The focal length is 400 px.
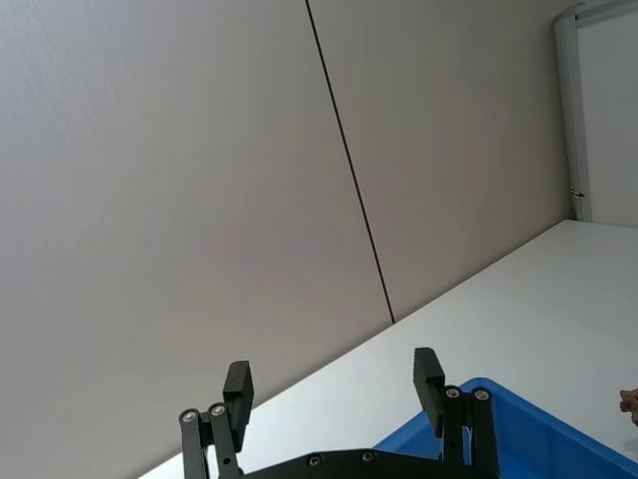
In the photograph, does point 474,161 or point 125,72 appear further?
point 474,161

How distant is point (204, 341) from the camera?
0.481 m

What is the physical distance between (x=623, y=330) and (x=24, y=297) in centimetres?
64.4

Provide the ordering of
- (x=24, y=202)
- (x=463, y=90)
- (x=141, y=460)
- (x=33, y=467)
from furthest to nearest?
(x=463, y=90)
(x=141, y=460)
(x=33, y=467)
(x=24, y=202)

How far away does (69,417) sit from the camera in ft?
1.385

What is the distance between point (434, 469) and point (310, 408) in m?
0.387

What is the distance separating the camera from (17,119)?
1.200ft

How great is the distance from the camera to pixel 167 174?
43.4cm

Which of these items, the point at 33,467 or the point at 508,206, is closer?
the point at 33,467

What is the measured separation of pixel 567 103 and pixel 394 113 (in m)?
0.347

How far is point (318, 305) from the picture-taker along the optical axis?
1.798 ft

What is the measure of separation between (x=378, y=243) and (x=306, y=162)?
162 mm

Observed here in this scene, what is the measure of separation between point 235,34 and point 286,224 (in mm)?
228

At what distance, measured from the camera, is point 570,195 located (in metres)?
0.763

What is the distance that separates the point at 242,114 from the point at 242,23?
0.328 feet

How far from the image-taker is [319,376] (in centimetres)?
53.5

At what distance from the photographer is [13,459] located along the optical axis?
0.403 m

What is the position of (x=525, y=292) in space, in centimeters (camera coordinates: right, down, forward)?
(30.3, 7.8, 58.4)

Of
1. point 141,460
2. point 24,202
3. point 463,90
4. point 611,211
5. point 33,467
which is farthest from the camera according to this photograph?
point 611,211

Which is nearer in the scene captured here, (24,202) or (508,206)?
(24,202)

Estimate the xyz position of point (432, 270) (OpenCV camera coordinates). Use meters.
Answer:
(0.180, 0.048, 0.637)

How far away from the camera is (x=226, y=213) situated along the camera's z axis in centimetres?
47.0

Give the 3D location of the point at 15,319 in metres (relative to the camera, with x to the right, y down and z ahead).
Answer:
(-0.295, 0.078, 0.387)
